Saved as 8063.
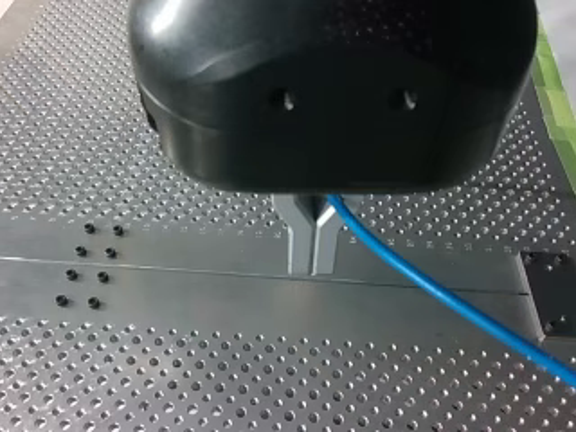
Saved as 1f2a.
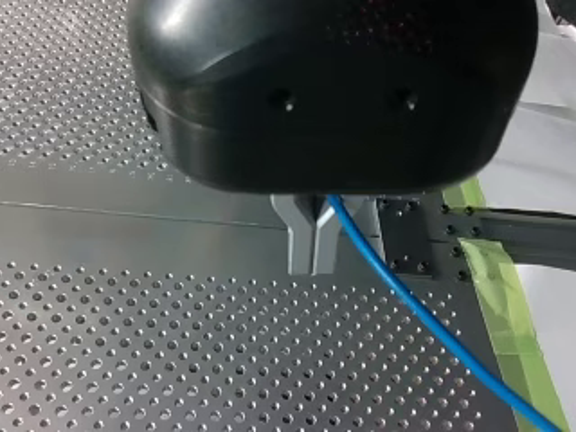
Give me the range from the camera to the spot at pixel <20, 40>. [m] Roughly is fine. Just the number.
0.68
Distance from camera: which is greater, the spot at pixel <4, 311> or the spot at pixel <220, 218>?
spot at pixel <220, 218>
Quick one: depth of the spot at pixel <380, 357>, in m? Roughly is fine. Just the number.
0.50
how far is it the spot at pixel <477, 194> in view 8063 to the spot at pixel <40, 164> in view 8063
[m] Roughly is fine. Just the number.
0.50
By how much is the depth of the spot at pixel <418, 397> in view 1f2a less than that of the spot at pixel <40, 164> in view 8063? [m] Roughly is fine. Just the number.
0.15
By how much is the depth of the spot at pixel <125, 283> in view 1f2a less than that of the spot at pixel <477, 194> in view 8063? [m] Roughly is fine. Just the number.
0.13
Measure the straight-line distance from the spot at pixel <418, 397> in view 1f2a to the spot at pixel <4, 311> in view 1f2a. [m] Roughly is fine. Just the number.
0.37
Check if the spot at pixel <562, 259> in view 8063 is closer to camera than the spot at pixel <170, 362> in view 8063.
No.
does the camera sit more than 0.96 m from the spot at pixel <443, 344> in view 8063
No.
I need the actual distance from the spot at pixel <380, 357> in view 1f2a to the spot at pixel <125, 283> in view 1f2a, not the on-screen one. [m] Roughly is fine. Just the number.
0.24
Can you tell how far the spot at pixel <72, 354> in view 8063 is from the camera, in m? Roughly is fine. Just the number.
0.47
